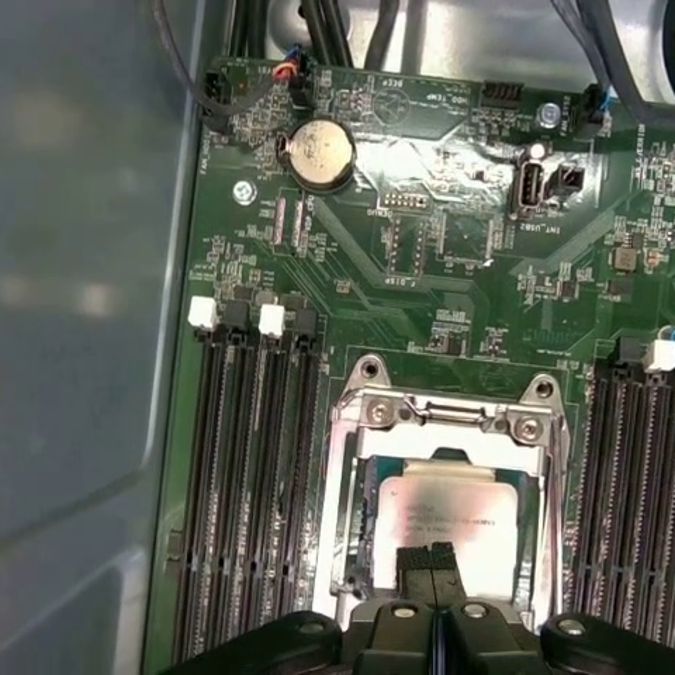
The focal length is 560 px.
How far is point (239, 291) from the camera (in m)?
0.177
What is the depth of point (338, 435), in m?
0.176
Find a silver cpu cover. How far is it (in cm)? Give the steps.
Pixel: (428, 467)
Endpoints: (325, 487), (561, 497)
Apparent span = sqrt((561 - 325)^2 + (497 - 487)^2) = 236 px
Physical span ≈ 7.4 cm
Distance from the camera = focal length * physical span / apparent span = 560 * 7.4 / 236 = 17.6 cm
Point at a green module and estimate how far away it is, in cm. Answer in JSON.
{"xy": [505, 319], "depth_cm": 17.8}
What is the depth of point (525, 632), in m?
0.101
